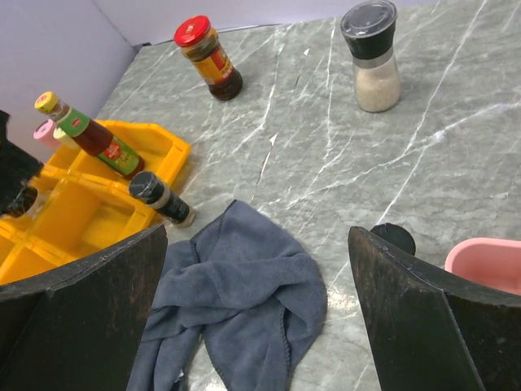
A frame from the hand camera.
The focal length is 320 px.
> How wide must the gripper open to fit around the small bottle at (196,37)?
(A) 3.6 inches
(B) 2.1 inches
B
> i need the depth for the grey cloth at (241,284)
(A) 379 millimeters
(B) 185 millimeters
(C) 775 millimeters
A
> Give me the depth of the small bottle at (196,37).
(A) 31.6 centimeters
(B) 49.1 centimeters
B
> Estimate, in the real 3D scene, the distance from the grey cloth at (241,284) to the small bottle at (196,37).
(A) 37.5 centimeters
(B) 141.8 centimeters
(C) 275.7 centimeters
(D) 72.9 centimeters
A
